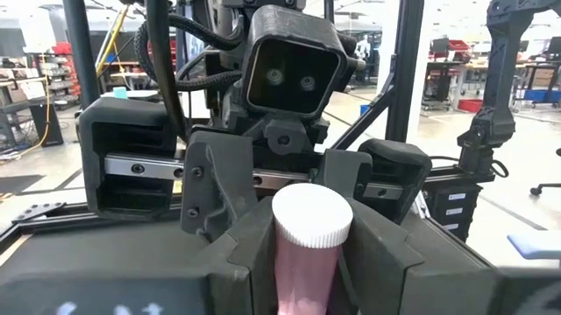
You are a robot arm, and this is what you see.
fingertip distance (the pink bottle at (312,211)) ... 1.8 cm
